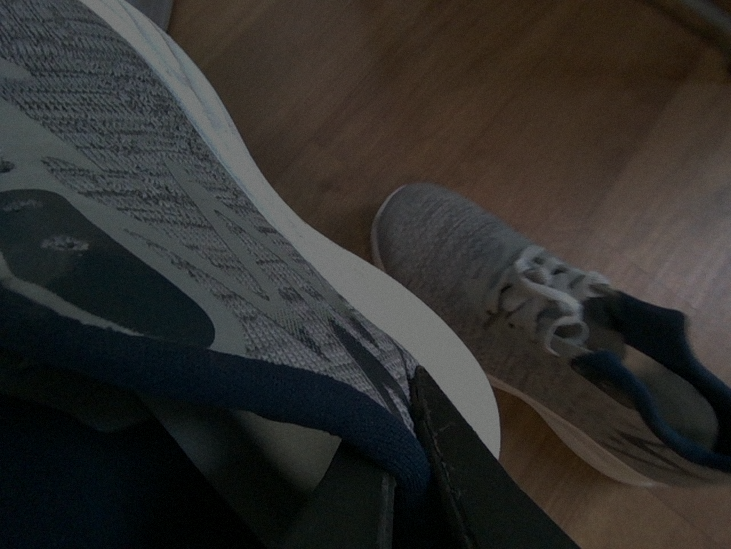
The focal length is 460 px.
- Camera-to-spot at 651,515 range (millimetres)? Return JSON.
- {"result_mm": 322}
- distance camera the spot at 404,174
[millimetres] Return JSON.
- {"result_mm": 363}
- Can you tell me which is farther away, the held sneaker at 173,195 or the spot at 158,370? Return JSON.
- {"result": "held sneaker at 173,195"}
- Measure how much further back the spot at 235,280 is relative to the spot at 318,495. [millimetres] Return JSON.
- {"result_mm": 27}
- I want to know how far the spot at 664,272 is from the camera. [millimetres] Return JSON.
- {"result_mm": 359}
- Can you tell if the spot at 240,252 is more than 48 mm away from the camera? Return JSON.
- {"result": true}
